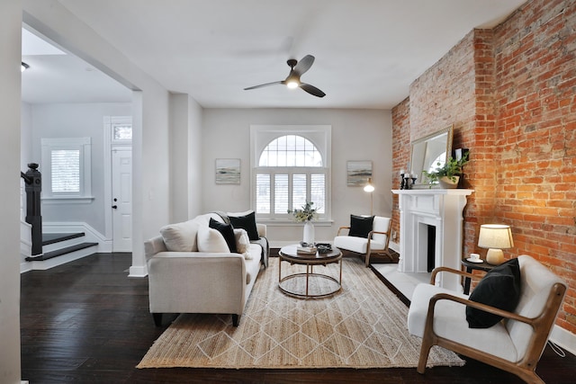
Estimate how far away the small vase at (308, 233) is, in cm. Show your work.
Edge pixels: (309, 220), (309, 244)
Actual size ≈ 31.9 cm
Apparent size = 244 − 220 = 24 px
Focal length ≈ 280 px
Depth = focal length × actual size ÷ apparent size = 280 × 31.9 ÷ 24 = 372.2 cm
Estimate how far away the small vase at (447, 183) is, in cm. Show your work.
Edge pixels: (438, 182), (459, 181)
Actual size ≈ 23.9 cm
Apparent size = √((459 − 438)² + (182 − 181)²) = 21 px
Depth = focal length × actual size ÷ apparent size = 280 × 23.9 ÷ 21 = 318.7 cm
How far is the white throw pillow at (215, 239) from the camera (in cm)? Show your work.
Edge pixels: (197, 247), (228, 247)
Actual size ≈ 32.1 cm
Apparent size = 228 − 197 = 31 px
Depth = focal length × actual size ÷ apparent size = 280 × 32.1 ÷ 31 = 289.9 cm
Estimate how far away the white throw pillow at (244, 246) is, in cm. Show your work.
Edge pixels: (241, 228), (246, 259)
Actual size ≈ 38.0 cm
Apparent size = √((246 − 241)² + (259 − 228)²) = 31 px
Depth = focal length × actual size ÷ apparent size = 280 × 38.0 ÷ 31 = 343.2 cm
